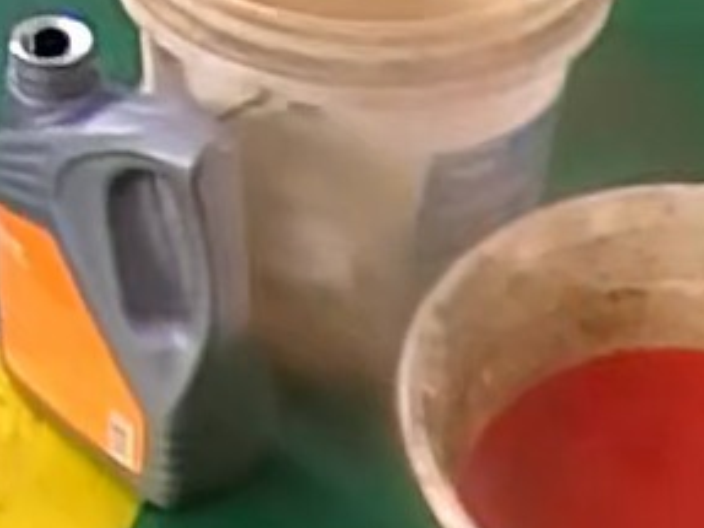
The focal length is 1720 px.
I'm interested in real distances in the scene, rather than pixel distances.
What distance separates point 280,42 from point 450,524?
0.26 m

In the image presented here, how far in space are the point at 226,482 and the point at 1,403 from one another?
0.15m

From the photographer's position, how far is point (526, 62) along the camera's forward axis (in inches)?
34.40

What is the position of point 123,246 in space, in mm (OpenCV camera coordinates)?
(-116, -9, 874)

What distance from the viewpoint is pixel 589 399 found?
988 mm

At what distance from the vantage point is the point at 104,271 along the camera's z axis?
863 mm

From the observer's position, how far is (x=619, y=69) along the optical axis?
162.4 centimetres

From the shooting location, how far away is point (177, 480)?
91.1cm

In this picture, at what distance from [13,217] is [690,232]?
14.49 inches

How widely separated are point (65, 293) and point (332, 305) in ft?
0.56

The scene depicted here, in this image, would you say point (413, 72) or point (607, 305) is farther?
point (607, 305)

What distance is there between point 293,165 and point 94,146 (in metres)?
0.12

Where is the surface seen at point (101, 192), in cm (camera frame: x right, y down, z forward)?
(-12.3, -3.5, 84.5)

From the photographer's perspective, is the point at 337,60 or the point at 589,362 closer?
the point at 337,60

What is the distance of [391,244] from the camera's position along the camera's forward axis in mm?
943

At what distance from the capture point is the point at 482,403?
3.052 feet

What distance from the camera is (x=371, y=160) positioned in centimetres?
89.6

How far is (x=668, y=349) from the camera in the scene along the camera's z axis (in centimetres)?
98.9

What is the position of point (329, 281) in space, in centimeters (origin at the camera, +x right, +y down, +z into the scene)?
(-1.2, 1.0, 96.4)

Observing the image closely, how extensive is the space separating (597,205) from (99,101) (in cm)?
28.2
